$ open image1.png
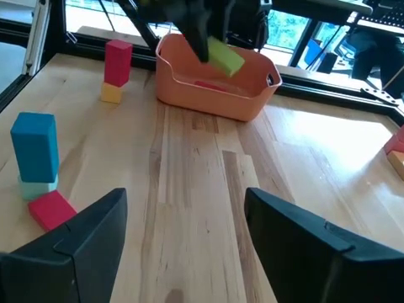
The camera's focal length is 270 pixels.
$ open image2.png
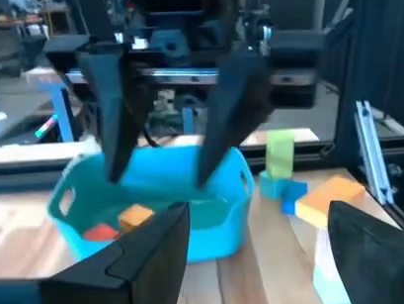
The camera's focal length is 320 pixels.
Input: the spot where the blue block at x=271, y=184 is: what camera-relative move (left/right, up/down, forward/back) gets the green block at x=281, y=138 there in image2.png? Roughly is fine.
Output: left: 1 cm; down: 6 cm; forward: 3 cm
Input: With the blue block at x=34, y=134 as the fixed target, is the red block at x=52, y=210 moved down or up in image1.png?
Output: up
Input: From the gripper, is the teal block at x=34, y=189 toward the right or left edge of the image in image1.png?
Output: left
